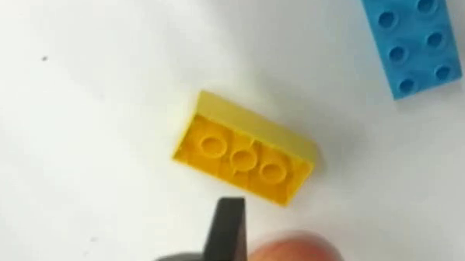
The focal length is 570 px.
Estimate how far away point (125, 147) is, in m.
0.311
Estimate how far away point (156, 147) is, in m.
0.309
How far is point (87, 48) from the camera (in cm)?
27.8
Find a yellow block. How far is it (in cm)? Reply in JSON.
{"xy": [234, 145], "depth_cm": 28.8}
